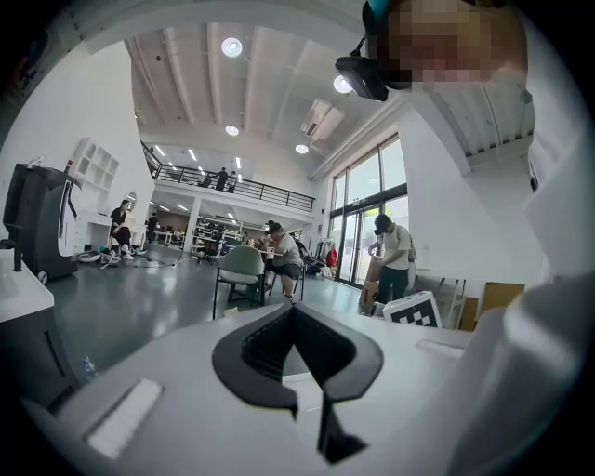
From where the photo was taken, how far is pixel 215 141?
5.54 meters

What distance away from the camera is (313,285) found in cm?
355.6

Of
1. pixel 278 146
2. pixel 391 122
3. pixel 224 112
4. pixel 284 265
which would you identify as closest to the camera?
pixel 284 265

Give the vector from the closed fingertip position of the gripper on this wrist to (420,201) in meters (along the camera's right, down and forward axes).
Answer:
(2.510, -0.722, 2.064)

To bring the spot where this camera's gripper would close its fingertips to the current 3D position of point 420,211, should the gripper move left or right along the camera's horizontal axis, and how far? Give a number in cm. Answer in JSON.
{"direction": "right", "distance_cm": 247.4}

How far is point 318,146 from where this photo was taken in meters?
5.35

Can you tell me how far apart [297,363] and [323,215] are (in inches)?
221.18

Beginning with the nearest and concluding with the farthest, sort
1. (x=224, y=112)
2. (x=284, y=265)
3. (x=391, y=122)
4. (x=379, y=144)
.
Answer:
1. (x=284, y=265)
2. (x=391, y=122)
3. (x=379, y=144)
4. (x=224, y=112)

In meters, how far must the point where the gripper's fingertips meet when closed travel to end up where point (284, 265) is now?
1.92

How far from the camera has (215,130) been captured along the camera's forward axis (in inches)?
214.06

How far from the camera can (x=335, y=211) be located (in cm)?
558.9

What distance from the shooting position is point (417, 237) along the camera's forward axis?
2.16 metres

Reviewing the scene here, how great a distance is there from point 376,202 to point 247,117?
20.223ft

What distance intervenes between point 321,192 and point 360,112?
374.9cm

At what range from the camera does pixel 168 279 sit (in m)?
1.79

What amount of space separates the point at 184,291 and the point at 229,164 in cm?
720.9

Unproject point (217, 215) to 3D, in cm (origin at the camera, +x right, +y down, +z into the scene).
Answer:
(-432.9, -113.7, 743.0)

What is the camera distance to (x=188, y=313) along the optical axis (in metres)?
1.12

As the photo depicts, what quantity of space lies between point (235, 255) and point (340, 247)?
13.778ft

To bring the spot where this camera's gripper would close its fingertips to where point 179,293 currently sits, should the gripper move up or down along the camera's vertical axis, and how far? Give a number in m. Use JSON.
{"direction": "down", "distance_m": 0.715}

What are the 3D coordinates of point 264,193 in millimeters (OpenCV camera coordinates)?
(-1329, -1931, 6347)

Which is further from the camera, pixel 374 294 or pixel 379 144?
pixel 379 144

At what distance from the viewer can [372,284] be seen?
220.4cm

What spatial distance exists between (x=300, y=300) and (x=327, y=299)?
2.008 ft

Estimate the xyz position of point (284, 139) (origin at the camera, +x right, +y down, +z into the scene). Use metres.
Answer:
(-0.435, -4.649, 6.085)

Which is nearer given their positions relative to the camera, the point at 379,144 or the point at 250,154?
the point at 379,144

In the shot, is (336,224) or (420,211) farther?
(336,224)
